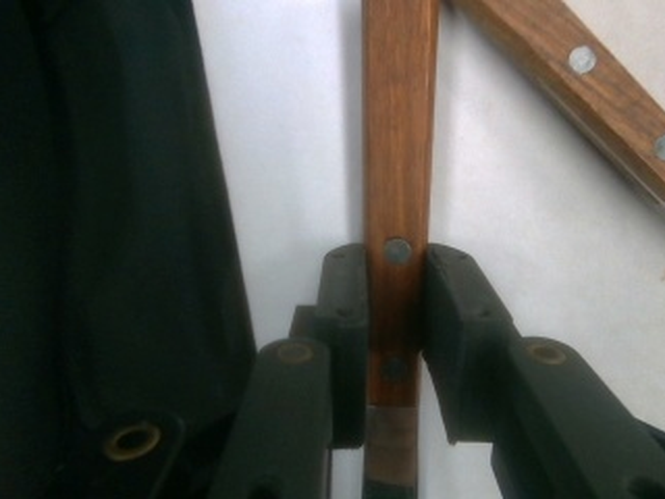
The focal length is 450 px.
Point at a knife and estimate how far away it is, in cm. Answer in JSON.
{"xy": [397, 156], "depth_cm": 8.3}
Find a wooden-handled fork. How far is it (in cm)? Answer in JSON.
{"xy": [630, 115], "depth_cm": 9.9}
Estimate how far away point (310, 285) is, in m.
0.115
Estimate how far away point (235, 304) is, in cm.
11.7
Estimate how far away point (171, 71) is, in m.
0.111
